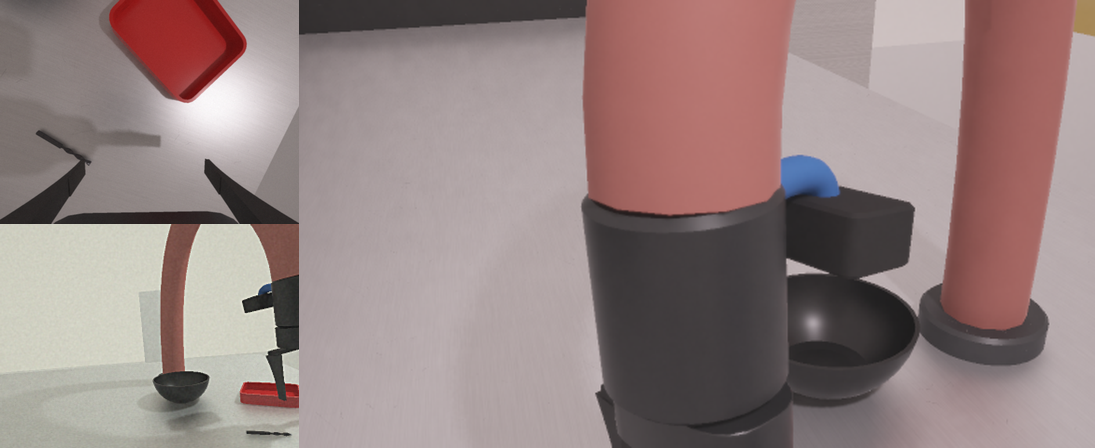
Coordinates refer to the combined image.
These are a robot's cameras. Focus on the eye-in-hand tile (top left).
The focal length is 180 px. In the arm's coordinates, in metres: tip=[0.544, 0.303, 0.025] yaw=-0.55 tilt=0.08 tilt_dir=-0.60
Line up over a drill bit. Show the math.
Drill bit: pixel (60, 146)
Where the gripper would land: (141, 144)
Offset right in the image ≈ -0.078 m
Offset up in the image ≈ 0.003 m
Image right, in the arm's axes = (cos(yaw), sin(yaw)) = (cos(-0.55), sin(-0.55)) = (0.853, -0.523)
Image up, in the arm's axes = (-sin(yaw), cos(yaw)) = (0.523, 0.853)
Move = offset right × image right + offset up × image up = -0.078 × (0.853, -0.523) + 0.003 × (0.523, 0.853) = (-0.065, 0.043) m
New position = tip + move = (0.544, 0.303) + (-0.065, 0.043) = (0.479, 0.346) m
Length of the move = √((-0.065)² + 0.043²) = 0.078 m
Lined up before moving (within 0.02 m)? 0.078 ≥ 0.02, so no
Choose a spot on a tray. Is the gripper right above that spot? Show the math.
Tray: pixel (179, 41)
Where the gripper would land: (141, 144)
Offset right in the image ≈ 0.037 m
Offset up in the image ≈ 0.102 m
Image right, in the arm's axes = (cos(yaw), sin(yaw)) = (cos(-0.55), sin(-0.55)) = (0.853, -0.523)
Image up, in the arm's axes = (-sin(yaw), cos(yaw)) = (0.523, 0.853)
Move = offset right × image right + offset up × image up = 0.037 × (0.853, -0.523) + 0.102 × (0.523, 0.853) = (0.085, 0.068) m
New position = tip + move = (0.544, 0.303) + (0.085, 0.068) = (0.629, 0.371) m
Length of the move = √(0.085² + 0.068²) = 0.109 m
Lined up (within 0.02 m)? 0.109 ≥ 0.02, so no
